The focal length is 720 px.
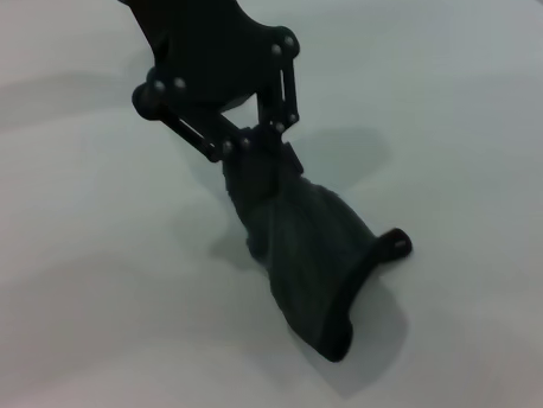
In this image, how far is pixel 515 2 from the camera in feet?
2.204

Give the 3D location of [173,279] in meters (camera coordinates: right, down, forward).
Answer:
(-0.055, 0.042, 0.408)

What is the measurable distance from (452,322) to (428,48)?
29.9cm

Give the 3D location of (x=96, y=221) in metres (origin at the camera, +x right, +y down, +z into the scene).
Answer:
(-0.106, 0.010, 0.444)

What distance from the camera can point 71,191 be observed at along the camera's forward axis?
18.28 inches

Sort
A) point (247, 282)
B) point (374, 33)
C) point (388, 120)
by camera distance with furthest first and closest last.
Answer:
point (374, 33) > point (388, 120) > point (247, 282)

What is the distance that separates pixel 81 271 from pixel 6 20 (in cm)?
31.5

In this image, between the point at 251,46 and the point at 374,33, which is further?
the point at 374,33

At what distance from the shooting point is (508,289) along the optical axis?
1.326 ft

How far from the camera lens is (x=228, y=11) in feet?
1.109

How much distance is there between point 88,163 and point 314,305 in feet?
0.699

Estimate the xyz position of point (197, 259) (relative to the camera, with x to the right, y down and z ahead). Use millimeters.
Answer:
(-43, 32, 420)

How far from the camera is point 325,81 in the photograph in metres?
0.567

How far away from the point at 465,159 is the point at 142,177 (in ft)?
0.722

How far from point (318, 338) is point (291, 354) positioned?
0.97 inches

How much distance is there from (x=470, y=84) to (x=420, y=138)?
89mm

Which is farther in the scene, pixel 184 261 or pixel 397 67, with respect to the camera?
pixel 397 67

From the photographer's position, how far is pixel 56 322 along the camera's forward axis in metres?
0.386

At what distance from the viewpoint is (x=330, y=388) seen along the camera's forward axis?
355mm

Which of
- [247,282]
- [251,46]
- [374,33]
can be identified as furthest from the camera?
[374,33]

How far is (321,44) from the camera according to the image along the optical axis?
0.611 metres

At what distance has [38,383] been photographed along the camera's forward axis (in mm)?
358

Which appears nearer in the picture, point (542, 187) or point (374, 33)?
point (542, 187)
